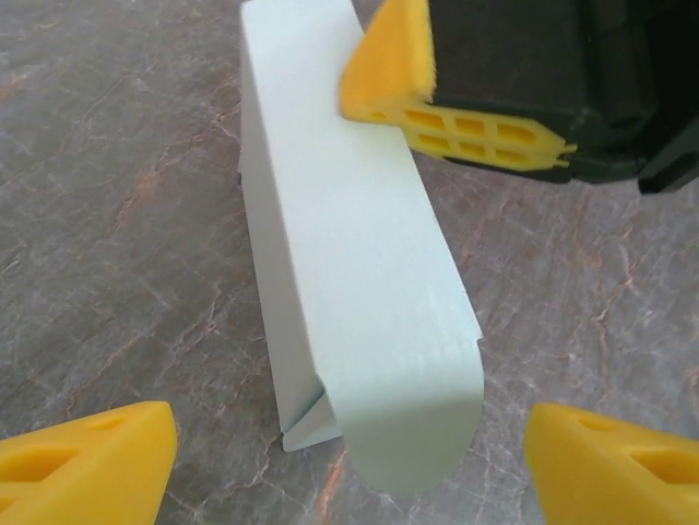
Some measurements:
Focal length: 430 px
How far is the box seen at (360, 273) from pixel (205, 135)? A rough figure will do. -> ~19 centimeters
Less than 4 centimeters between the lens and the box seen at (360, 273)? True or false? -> false
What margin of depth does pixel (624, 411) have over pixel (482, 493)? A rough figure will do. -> ~4 centimeters
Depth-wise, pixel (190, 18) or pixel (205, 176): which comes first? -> pixel (205, 176)
